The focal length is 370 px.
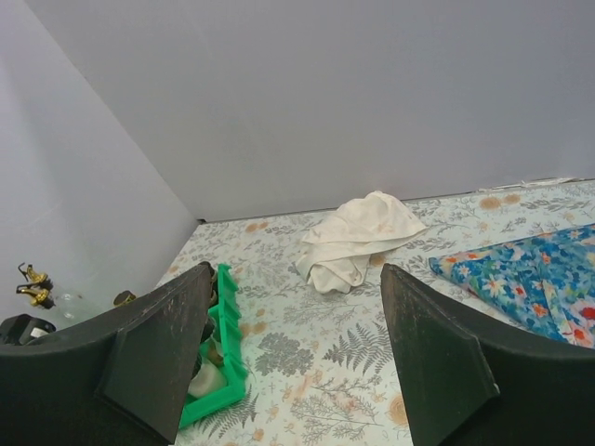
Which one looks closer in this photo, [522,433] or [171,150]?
[522,433]

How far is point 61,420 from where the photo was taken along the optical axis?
0.060 m

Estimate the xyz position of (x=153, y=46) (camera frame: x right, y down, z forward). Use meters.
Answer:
(-0.328, -0.410, 0.823)

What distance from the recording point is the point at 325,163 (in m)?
0.894

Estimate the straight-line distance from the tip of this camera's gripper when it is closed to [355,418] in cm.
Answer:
48.2

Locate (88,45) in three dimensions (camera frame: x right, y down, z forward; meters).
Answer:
(-0.507, -0.440, 0.875)

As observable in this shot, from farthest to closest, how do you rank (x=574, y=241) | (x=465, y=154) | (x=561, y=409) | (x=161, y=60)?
1. (x=161, y=60)
2. (x=465, y=154)
3. (x=574, y=241)
4. (x=561, y=409)

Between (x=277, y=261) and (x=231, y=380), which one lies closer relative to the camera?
(x=231, y=380)

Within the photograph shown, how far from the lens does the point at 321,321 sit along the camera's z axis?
27.53 inches

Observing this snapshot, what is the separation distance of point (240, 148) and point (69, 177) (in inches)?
16.78

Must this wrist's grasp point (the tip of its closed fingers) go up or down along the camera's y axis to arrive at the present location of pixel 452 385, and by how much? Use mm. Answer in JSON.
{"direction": "down", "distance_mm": 17}

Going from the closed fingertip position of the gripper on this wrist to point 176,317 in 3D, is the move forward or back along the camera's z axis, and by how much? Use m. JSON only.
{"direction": "back", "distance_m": 0.041}

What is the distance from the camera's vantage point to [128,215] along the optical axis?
102.3 cm

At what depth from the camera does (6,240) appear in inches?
30.28

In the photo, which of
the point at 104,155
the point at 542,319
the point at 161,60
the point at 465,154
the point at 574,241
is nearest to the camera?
the point at 542,319

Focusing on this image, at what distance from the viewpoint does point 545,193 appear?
0.702 m

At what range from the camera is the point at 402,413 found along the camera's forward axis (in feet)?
1.707

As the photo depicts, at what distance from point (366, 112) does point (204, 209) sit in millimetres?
631

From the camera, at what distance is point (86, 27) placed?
841 millimetres

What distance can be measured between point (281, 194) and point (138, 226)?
16.67 inches

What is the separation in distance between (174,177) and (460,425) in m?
1.137

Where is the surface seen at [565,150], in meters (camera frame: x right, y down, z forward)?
(0.512, -0.146, 0.690)

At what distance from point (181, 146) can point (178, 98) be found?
0.490 ft

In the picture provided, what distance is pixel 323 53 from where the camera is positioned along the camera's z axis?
71.1 cm

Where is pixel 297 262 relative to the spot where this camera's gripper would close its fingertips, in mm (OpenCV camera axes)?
(0, 60, 668)

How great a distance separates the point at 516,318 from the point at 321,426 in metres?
0.335

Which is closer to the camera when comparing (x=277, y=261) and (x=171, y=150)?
(x=277, y=261)
